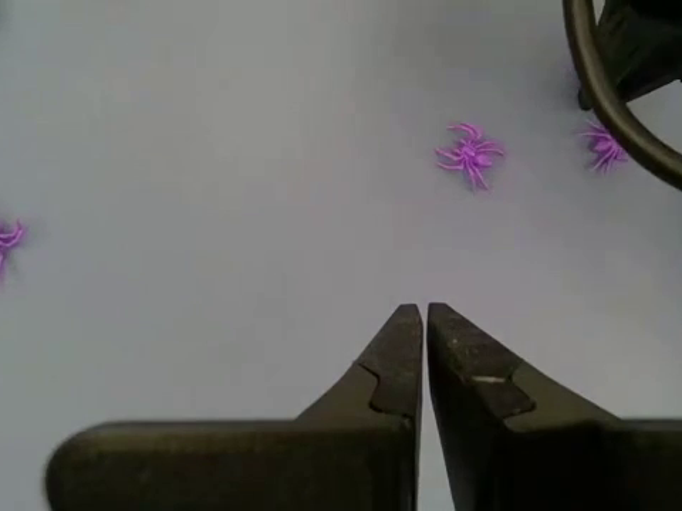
Operator: Give the depth of the spot at (270, 266) relative to the camera. (in cm) Answer in JSON.
Robot: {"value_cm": 20.2}
Operator: the depth at the spot at (98, 288)? (in cm) Answer in JSON.
Robot: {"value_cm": 19.5}
Operator: The spot at (279, 311) is how far from the camera? (in cm) Answer in JSON.
Robot: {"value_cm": 20.2}
Operator: Not the pixel distance, the real one: how far is the spot at (341, 216) from the spot at (26, 483)? (in cm) Answer in JSON.
Robot: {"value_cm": 16.6}
Operator: Camera distance of the spot at (341, 216)? (in cm) Answer in JSON.
Robot: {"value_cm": 20.5}
Operator: Quick one: how much further out is the spot at (26, 483) than the spot at (388, 344)? (in cm) Answer in JSON.
Robot: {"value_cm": 11.1}
Operator: Is the spot at (77, 190) less than 30 cm out from the lens? Answer in JSON.
Robot: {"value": true}
